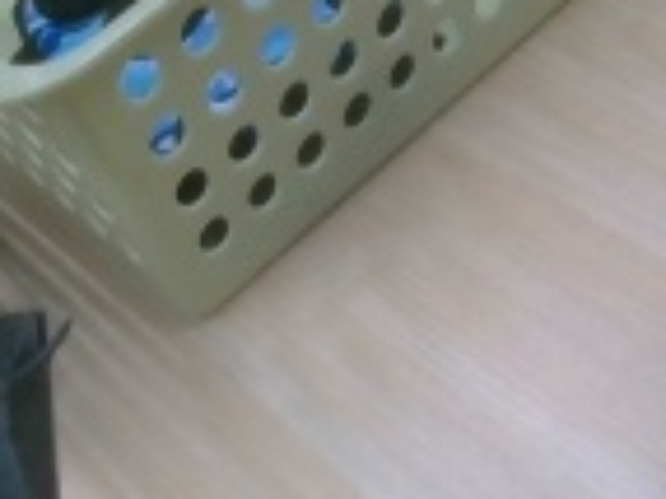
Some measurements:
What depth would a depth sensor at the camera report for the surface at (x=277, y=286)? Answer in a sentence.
I'd say 24.0 cm.

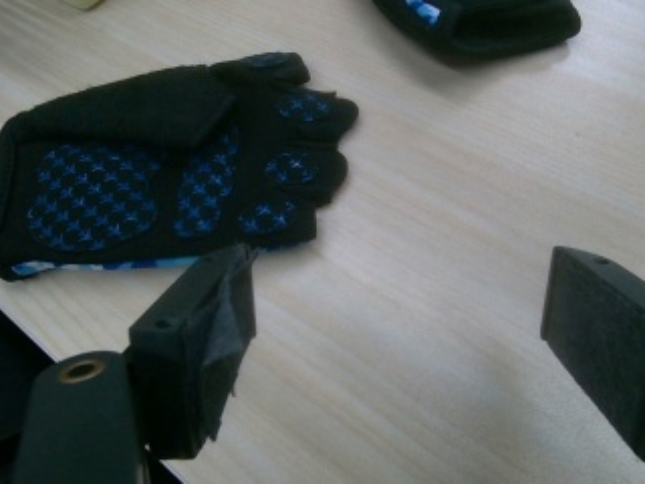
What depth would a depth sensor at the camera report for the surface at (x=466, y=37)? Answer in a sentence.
I'd say 15.5 cm.

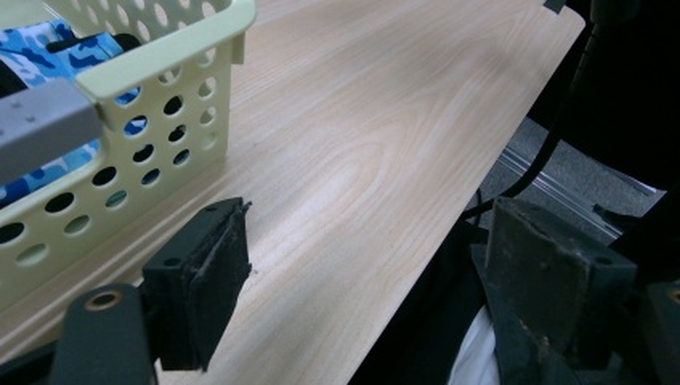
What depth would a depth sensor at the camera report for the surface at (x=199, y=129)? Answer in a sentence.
I'd say 14.4 cm.

